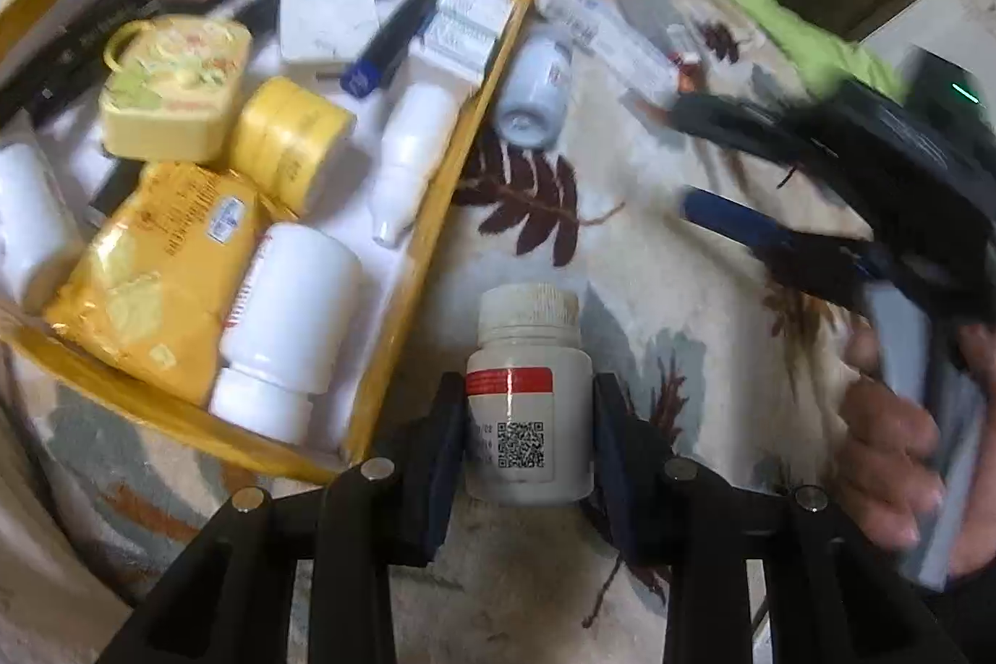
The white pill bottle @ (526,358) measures 3.1 centimetres across.
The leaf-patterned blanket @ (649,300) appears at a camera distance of 22.5 centimetres.
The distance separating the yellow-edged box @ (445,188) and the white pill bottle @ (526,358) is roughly 7.4 centimetres.
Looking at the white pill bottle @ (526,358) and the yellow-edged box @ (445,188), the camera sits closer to the white pill bottle.
